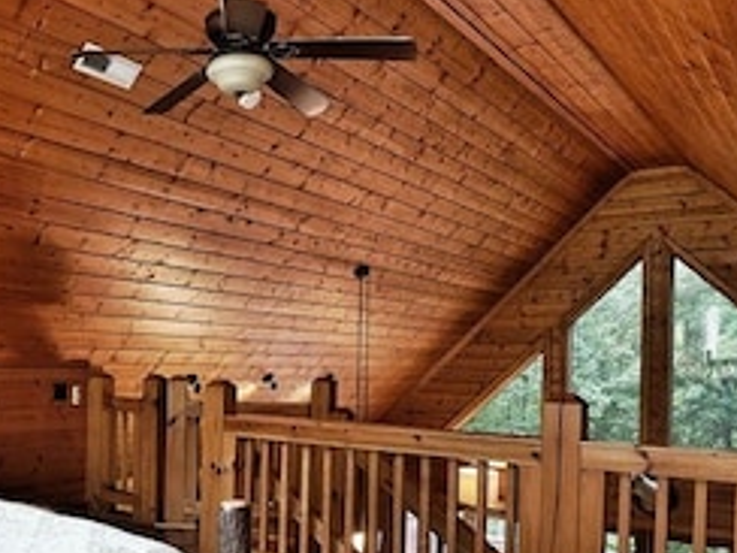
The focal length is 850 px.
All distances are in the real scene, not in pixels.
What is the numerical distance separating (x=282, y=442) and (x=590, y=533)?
143cm

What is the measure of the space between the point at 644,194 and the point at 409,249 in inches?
94.8

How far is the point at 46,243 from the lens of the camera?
4.56 meters

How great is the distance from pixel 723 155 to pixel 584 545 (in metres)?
3.21

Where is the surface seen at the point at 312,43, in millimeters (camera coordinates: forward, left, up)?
(2767, 198, 710)

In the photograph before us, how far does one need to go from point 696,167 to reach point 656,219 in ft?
2.38

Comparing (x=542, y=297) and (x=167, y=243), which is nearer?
(x=167, y=243)

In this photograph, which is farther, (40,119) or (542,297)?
(542,297)

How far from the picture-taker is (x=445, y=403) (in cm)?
919

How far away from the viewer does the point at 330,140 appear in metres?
5.29

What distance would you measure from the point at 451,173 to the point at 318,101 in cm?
347

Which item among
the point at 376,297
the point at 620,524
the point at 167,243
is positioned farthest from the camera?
the point at 376,297

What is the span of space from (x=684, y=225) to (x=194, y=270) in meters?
4.55

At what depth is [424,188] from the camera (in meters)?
6.44

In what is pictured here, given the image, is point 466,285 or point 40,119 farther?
point 466,285

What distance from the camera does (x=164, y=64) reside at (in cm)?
407

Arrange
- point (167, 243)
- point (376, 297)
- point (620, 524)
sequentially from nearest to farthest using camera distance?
point (620, 524) < point (167, 243) < point (376, 297)

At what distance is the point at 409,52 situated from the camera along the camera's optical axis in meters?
2.87

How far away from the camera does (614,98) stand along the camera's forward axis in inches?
237

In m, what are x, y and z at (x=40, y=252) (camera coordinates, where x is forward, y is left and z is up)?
(4.59, 1.85, 0.15)

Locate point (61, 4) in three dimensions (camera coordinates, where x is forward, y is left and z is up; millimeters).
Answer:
(3460, 1271, 1126)

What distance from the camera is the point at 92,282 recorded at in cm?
508

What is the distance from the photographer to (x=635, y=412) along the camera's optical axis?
327 inches
